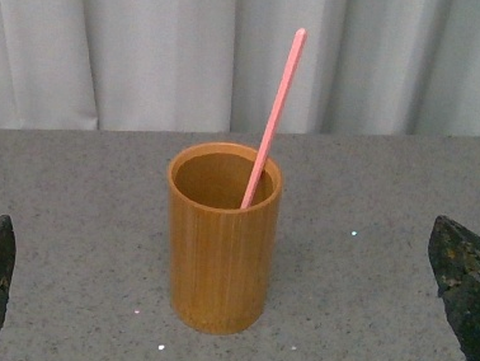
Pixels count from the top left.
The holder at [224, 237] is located 25 centimetres from the end effector's fingertips.
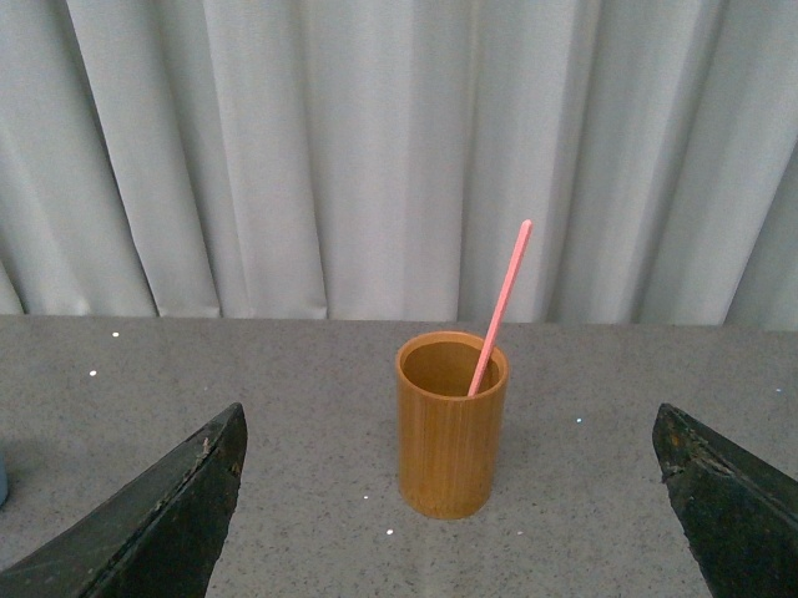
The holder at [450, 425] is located 25 centimetres from the end effector's fingertips.
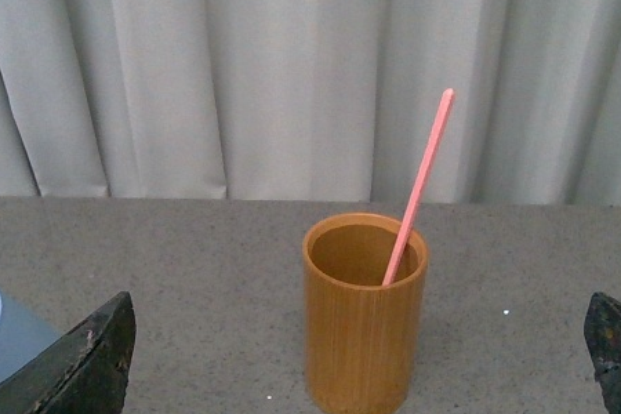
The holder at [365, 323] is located 25 centimetres from the end effector's fingertips.
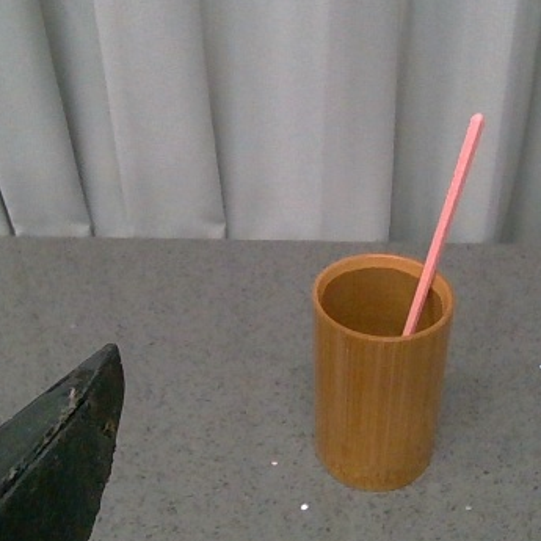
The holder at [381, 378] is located 26 centimetres from the end effector's fingertips.
